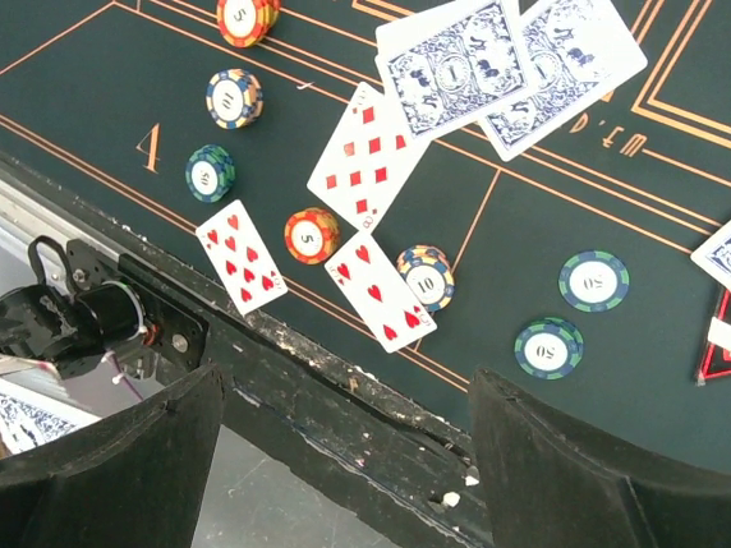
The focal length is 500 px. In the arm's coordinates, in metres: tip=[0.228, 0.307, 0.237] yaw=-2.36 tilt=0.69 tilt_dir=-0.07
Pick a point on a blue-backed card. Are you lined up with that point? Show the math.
Blue-backed card: at (584, 51)
Where the gripper would land if it went straight down: (504, 237)
Offset right in the image ~ 0.033 m
Offset up in the image ~ 0.108 m
Image right, in the arm's axes = (cos(yaw), sin(yaw)) = (cos(-2.36), sin(-2.36)) = (-0.710, -0.704)
Image up, in the arm's axes = (-sin(yaw), cos(yaw)) = (0.704, -0.710)
Move = offset right * image right + offset up * image up = 0.033 * (-0.710, -0.704) + 0.108 * (0.704, -0.710) = (0.053, -0.100) m
New position = tip + move = (0.228, 0.307) + (0.053, -0.100) = (0.281, 0.207) m
Length of the move = sqrt(0.053**2 + (-0.100)**2) = 0.113 m
Lined up (within 0.02 m)? 0.113 >= 0.02, so no
